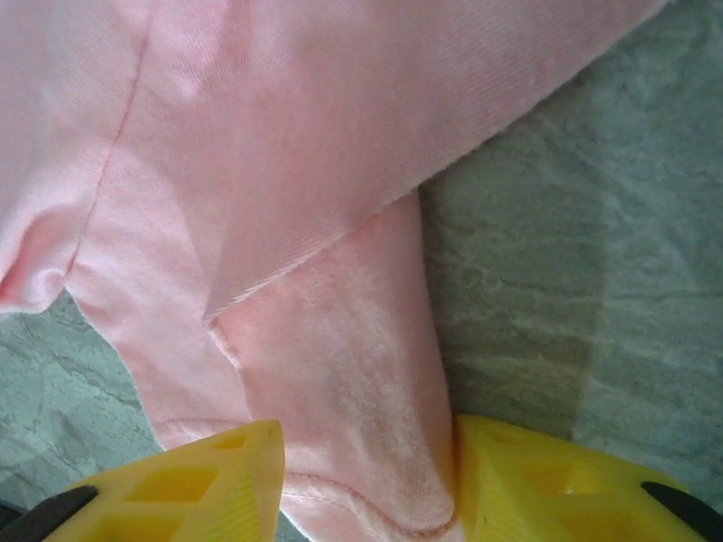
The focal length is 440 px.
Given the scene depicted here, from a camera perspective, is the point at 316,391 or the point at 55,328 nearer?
the point at 316,391

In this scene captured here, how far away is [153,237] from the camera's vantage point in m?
0.115

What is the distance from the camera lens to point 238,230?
9.3 cm

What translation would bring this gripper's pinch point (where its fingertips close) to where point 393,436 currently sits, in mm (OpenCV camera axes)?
(5, -3, -6)

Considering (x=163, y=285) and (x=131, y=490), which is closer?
(x=131, y=490)

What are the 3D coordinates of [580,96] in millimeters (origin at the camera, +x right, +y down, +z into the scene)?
(30, -24, 60)

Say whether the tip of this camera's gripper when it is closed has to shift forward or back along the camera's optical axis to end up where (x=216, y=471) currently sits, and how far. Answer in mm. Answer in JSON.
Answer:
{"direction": "back", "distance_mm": 23}

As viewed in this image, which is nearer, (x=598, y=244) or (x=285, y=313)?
(x=598, y=244)

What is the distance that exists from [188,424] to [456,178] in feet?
0.377

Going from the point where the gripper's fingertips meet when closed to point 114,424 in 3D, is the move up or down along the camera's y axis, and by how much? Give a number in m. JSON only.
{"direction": "down", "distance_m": 0.027}

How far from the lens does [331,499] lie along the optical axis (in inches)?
4.06

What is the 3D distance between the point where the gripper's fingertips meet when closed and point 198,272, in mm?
59

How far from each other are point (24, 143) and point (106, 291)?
4.7 centimetres

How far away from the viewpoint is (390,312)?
3.16 inches

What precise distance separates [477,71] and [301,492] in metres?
0.099

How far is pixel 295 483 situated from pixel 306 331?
0.042 meters

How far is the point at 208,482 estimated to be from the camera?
0.235 ft

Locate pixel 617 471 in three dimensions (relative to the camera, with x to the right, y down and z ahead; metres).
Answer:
(0.039, 0.030, 0.066)

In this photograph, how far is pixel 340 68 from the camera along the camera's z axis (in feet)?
0.238

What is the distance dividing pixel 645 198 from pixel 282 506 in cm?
10.9

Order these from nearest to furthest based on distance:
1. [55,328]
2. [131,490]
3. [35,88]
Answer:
[131,490] → [35,88] → [55,328]

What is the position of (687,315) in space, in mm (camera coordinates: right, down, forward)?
(47, 6, 63)

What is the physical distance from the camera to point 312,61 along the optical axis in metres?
0.075

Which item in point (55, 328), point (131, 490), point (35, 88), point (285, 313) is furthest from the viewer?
point (55, 328)

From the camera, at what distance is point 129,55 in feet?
0.318

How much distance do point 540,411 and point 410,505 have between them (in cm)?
3.4

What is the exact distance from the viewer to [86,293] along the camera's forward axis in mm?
138
